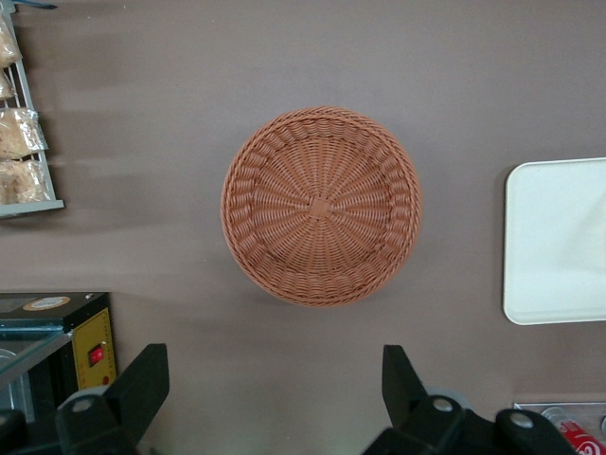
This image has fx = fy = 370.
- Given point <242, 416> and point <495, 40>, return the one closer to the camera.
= point <495, 40>
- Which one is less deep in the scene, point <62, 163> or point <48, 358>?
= point <48, 358>
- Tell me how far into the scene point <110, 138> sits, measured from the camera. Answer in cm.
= 58.4
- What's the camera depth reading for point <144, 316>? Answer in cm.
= 63.1
